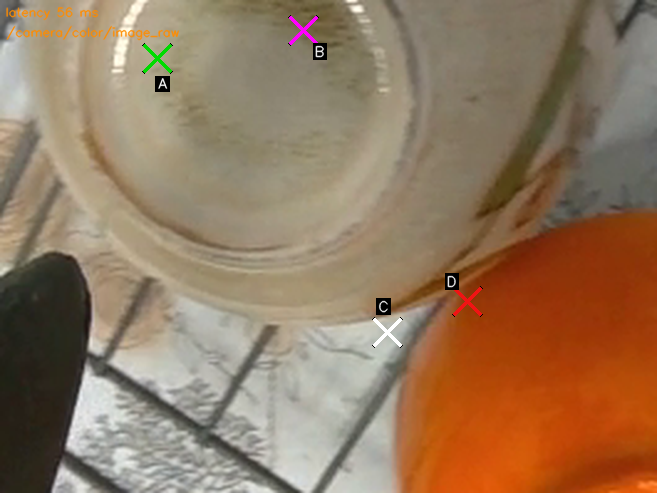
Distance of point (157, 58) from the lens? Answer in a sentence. Point (157, 58) has a depth from the camera of 172 mm.
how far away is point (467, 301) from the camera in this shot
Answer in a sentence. From the viewpoint of this photo, point (467, 301) is 230 mm away.
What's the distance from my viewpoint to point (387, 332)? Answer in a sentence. Point (387, 332) lies at roughly 272 mm from the camera.
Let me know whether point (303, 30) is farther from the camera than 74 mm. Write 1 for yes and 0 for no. 1
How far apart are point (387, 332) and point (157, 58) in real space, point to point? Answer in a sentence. Measured in 3D, the distance from point (387, 332) to point (157, 58) is 121 mm.
